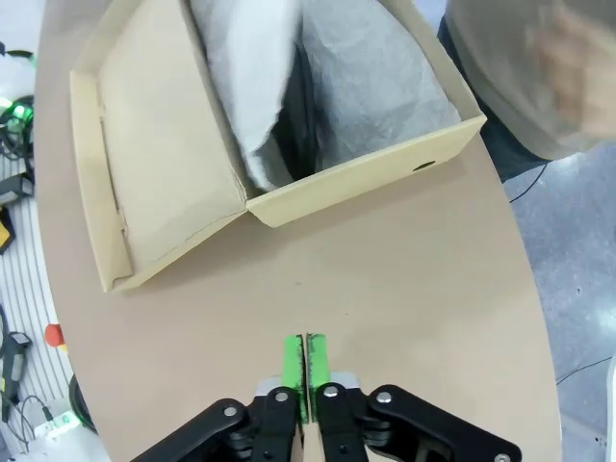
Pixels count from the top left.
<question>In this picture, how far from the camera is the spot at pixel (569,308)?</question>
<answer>1149 millimetres</answer>
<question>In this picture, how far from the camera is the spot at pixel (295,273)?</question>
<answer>372 millimetres</answer>
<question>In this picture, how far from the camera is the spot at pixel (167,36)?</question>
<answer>303 millimetres</answer>
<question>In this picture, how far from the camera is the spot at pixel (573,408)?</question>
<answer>1074 millimetres</answer>
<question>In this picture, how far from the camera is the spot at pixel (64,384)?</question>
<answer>525 millimetres</answer>
